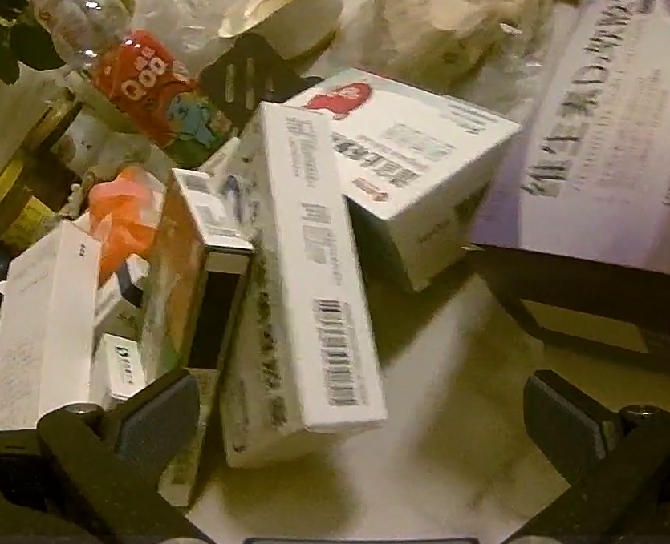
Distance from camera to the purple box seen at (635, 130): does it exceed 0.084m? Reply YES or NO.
YES

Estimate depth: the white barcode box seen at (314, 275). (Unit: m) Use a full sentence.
The picture puts the white barcode box seen at (314, 275) at a depth of 0.209m.

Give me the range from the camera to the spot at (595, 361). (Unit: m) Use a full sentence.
In camera coordinates, the spot at (595, 361) has a depth of 0.194m.

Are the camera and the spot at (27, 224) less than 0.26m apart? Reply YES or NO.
NO

